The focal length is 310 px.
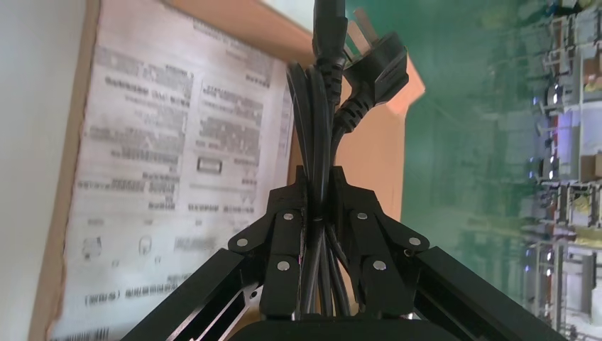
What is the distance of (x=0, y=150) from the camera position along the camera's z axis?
14.6 cm
